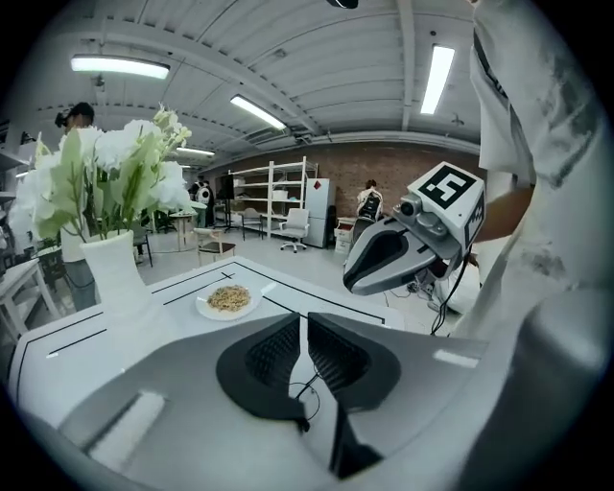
Estimate the camera's range to pixel (x=247, y=194). In cm, please. Spell it out. -> four hundred ninety-one centimetres
Estimate the camera's range to pixel (x=384, y=131). In cm, please. Spell it out. -> two hundred twenty-nine centimetres
Estimate the camera's range to pixel (x=287, y=125). In cm, please. Spell it out. -> three hundred four centimetres
Estimate the camera's range to pixel (x=348, y=198). In cm, please. Spell it out. -> three hundred thirty-seven centimetres
Estimate the camera's range to pixel (x=236, y=220). In cm, please. Spell it out. -> four hundred seventy-one centimetres
Estimate the camera's range to pixel (x=383, y=283). In cm, please. Spell it out. -> fourteen centimetres
How far off is pixel (x=410, y=133) from whoever took this picture? In cm, please. Spell it out. -> two hundred four centimetres
